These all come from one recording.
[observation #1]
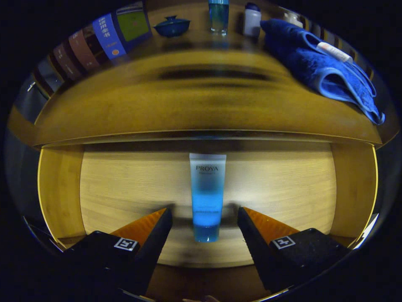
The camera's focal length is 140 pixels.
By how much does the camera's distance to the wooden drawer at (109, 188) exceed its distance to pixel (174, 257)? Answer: Around 36 millimeters, I think.
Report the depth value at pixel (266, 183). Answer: 175 millimeters from the camera.
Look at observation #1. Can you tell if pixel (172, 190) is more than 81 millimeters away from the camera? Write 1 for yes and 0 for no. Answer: 1
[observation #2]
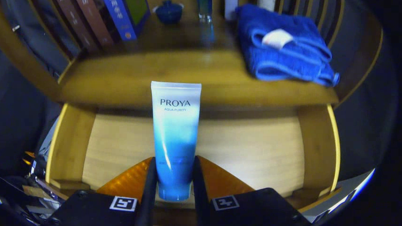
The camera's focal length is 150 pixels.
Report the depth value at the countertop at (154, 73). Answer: Roughly 228 millimeters.
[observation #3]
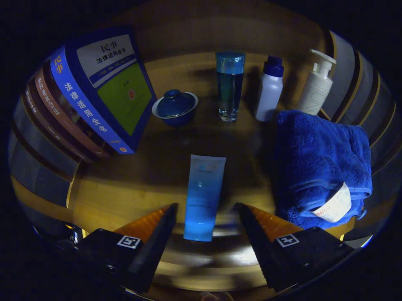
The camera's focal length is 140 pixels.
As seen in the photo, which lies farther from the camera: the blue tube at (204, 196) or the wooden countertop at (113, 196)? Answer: It would be the wooden countertop.
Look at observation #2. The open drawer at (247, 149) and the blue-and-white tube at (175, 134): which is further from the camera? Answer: I'd go with the open drawer.
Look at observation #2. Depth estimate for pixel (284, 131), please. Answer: It's about 298 millimeters away.
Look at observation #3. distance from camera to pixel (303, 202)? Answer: 75 millimeters or so.
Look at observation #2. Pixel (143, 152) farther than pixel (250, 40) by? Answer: 82 millimeters behind.
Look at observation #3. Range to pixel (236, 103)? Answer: Its depth is about 184 millimeters.
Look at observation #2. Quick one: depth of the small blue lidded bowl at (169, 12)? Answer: I'd say 262 millimeters.
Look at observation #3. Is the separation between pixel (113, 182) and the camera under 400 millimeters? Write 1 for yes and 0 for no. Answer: 1
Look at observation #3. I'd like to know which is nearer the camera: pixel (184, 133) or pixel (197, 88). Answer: Pixel (184, 133) sits closer.
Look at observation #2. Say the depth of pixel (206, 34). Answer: Roughly 279 millimeters from the viewpoint.
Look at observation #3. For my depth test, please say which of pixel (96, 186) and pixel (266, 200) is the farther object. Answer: Pixel (96, 186) sits farther back.
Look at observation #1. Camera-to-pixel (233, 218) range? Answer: Maybe 163 millimeters.
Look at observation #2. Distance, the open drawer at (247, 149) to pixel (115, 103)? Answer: approx 247 millimeters
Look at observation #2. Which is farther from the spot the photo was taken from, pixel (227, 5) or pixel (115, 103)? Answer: My answer is pixel (227, 5).
